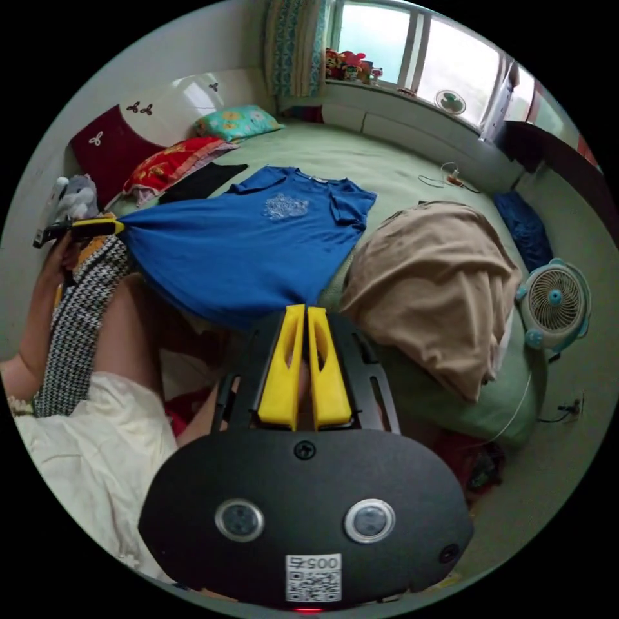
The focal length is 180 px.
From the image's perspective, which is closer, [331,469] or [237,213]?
[331,469]

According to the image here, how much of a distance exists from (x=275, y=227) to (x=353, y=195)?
0.340 metres

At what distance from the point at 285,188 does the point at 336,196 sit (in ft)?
0.683

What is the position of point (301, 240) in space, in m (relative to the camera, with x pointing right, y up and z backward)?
(-0.034, 0.213, -0.507)

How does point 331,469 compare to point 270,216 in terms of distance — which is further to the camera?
point 270,216

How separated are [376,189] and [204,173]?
858mm

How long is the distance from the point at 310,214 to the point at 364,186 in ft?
1.079

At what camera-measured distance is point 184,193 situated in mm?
600

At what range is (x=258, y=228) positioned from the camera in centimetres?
52.5

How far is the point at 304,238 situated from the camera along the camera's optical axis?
509 millimetres

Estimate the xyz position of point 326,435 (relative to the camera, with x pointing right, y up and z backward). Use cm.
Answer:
(0.4, -3.8, -4.9)

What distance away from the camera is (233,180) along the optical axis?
0.642 metres

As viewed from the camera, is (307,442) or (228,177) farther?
(228,177)

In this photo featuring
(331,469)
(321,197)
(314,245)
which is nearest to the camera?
(331,469)

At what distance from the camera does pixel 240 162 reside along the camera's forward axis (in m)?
0.748

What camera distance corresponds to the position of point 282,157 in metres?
0.758

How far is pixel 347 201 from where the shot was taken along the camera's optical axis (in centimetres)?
55.8

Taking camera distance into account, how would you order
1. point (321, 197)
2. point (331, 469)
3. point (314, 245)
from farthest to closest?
point (321, 197), point (314, 245), point (331, 469)

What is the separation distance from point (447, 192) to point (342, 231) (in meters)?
0.928

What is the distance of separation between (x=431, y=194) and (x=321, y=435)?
1.135m

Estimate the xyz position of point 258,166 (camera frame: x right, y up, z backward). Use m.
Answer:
(-0.272, 0.725, -0.705)

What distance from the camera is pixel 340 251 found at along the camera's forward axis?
1.589 feet

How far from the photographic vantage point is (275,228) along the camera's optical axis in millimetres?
526
